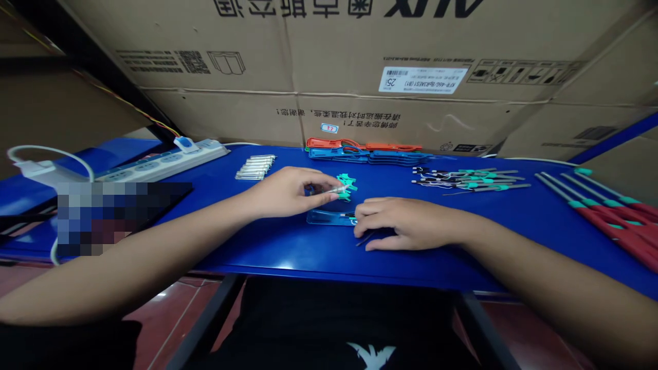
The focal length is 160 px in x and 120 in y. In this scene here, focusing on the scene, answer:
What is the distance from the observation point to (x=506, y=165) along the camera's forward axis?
0.429 meters

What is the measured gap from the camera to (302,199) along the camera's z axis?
0.670 feet

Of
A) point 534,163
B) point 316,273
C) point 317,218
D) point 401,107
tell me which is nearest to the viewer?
point 316,273

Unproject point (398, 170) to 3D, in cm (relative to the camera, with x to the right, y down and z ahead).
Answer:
(15.5, -4.8, 40.0)

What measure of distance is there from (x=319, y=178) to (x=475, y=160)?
1.540 feet

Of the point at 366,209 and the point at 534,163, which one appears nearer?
the point at 366,209

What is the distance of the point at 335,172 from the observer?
409 mm

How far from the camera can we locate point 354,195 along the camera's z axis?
1.068 ft

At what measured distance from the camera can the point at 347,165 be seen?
41.5cm

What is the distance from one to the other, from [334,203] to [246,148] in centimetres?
36.3

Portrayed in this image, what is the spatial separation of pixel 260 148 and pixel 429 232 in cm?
50.1

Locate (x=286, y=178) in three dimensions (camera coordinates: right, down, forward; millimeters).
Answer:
(-59, -11, 204)

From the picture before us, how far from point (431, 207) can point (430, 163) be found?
277 millimetres

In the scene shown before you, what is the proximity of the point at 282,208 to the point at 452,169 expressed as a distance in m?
0.416

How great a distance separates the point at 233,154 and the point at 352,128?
345 millimetres

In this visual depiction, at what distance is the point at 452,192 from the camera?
1.115ft

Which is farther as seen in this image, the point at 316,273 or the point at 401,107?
the point at 401,107

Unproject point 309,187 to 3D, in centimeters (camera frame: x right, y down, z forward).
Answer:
(-4.2, 0.6, 28.2)

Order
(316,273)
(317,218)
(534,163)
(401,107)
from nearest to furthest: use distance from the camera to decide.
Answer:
(316,273), (317,218), (401,107), (534,163)

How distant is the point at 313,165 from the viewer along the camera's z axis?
430 mm

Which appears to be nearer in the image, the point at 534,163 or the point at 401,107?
the point at 401,107

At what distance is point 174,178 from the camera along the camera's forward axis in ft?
1.240

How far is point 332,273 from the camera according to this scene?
226 mm
